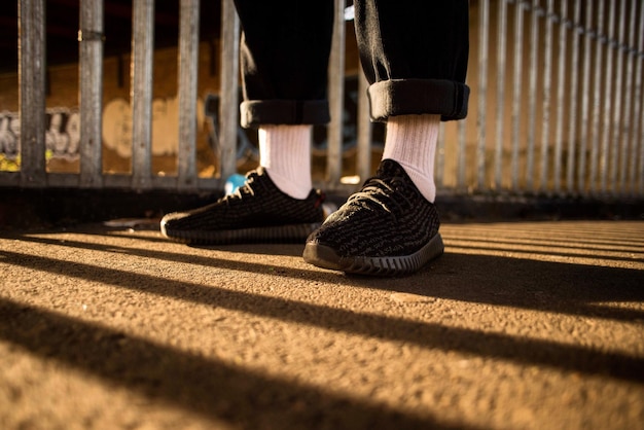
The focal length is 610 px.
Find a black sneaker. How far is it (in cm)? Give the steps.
Position in the image: (249, 217)
Opposite edges: (161, 227), (321, 207)
Apparent size = sqrt((321 - 161)^2 + (227 - 207)^2) = 161 px
Real size ≈ 29.7 cm
Distance from the camera = focal length * real size / apparent size = 610 * 29.7 / 161 = 112.5 cm
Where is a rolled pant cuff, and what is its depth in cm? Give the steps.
Position in the image: (418, 98)
Opposite edges: (369, 99), (468, 97)
Apparent size = sqrt((468 - 369)^2 + (99 - 97)^2) = 99 px
Real size ≈ 14.6 cm
Distance from the camera = focal length * real size / apparent size = 610 * 14.6 / 99 = 90.0 cm
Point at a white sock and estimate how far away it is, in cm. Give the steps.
Position in the image: (415, 148)
Opposite edges: (405, 115), (429, 201)
Apparent size = sqrt((429 - 405)^2 + (201 - 115)^2) = 89 px
Real size ≈ 14.0 cm
Distance from the camera = focal length * real size / apparent size = 610 * 14.0 / 89 = 96.0 cm
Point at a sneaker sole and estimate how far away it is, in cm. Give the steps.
Position in the image: (243, 235)
Opposite edges: (163, 235), (319, 224)
Apparent size = sqrt((319 - 163)^2 + (235 - 224)^2) = 156 px
Real size ≈ 29.0 cm
Distance from the camera = focal length * real size / apparent size = 610 * 29.0 / 156 = 113.4 cm
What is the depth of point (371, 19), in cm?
90.0
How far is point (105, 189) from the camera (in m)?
1.624
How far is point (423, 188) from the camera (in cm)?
97.7
